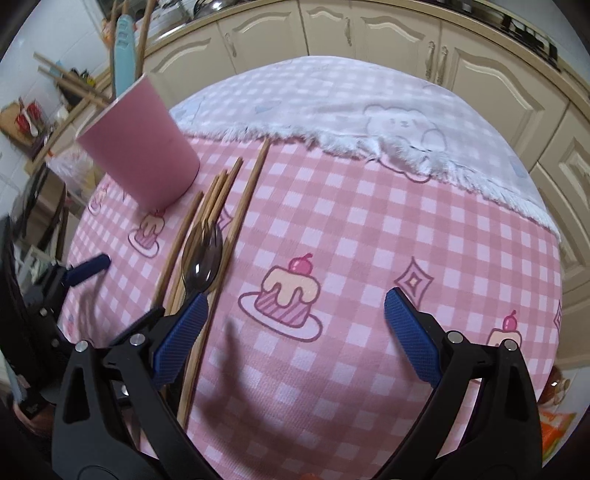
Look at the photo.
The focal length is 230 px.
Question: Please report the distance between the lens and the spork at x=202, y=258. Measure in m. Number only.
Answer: 0.148

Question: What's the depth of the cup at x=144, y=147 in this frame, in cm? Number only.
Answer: 14.1

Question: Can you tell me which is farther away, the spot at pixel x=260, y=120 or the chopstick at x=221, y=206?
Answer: spot at pixel x=260, y=120

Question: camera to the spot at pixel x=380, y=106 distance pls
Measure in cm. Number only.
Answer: 19.8

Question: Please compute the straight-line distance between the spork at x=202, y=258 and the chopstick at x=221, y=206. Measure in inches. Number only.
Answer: 1.9

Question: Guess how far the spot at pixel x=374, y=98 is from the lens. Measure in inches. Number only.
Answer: 8.1

